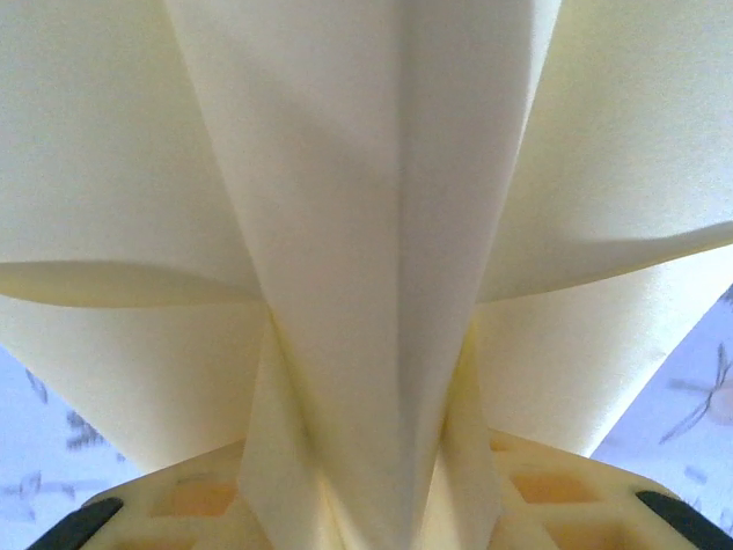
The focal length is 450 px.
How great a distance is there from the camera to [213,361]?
83 millimetres

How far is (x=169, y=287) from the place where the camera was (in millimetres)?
80

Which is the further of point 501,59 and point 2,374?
point 2,374

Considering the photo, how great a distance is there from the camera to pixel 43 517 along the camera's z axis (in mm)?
98

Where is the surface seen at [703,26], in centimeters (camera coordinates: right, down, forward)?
(4.9, -3.6, 6.5)

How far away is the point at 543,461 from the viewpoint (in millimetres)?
72

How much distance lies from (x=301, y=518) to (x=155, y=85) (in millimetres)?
80

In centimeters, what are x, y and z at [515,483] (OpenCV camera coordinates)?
(2.4, 3.3, 7.1)

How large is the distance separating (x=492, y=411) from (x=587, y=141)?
1.94 inches

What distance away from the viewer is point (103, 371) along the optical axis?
3.26 inches

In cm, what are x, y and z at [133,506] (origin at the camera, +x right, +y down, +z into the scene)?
(-3.2, 3.2, 6.2)

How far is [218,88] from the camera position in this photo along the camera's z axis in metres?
0.070

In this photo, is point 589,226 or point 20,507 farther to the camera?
point 20,507

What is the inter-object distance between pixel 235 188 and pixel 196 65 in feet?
0.064

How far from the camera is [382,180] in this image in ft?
0.226

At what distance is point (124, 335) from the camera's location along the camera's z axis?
8.1cm

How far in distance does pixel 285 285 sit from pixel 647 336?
6.5cm

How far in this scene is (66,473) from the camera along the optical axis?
9.5cm

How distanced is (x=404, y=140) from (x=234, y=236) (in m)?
0.034

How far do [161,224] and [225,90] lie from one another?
0.025 m
